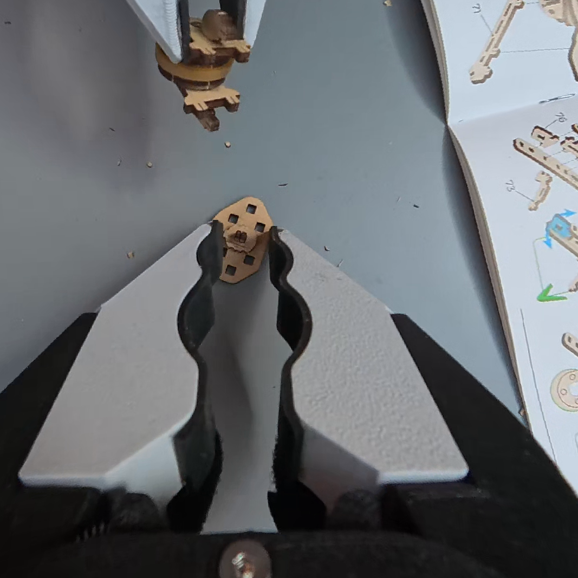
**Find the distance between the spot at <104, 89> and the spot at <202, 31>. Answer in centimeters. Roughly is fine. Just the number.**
7

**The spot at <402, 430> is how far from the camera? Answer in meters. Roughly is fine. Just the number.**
0.07

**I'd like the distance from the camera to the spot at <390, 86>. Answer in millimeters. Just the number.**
163

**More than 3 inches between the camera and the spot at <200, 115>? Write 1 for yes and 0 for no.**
1

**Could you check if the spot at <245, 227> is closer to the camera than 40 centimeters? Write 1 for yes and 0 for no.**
1

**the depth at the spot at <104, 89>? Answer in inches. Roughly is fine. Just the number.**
6

